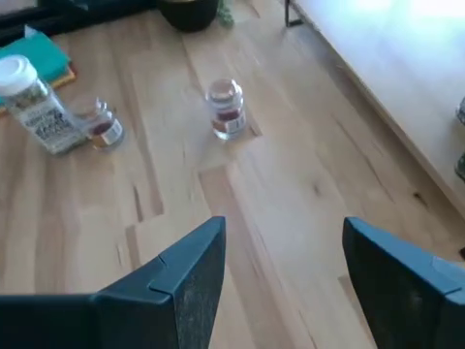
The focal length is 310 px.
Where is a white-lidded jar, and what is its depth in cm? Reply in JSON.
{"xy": [9, 78], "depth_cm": 29.1}
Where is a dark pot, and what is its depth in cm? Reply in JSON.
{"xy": [189, 15], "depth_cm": 45.7}
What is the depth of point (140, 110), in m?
0.407
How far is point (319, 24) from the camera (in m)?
0.406
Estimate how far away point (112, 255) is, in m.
0.303
